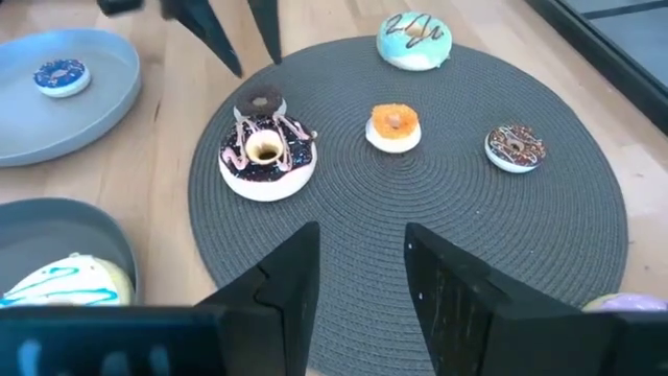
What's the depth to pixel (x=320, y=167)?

About 301 millimetres from the camera.

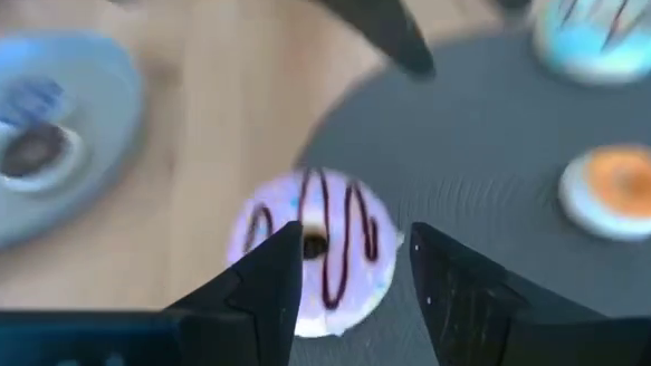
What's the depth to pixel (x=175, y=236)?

About 209 millimetres from the camera.

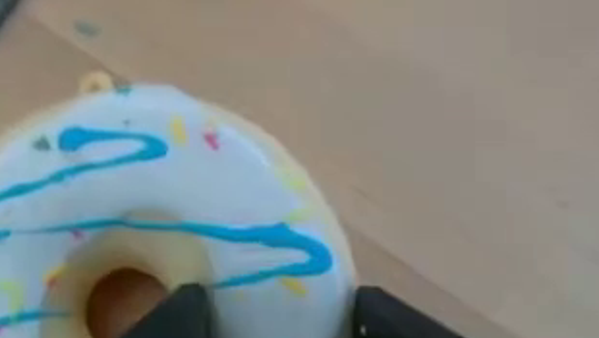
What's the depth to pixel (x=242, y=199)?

About 100 millimetres from the camera.

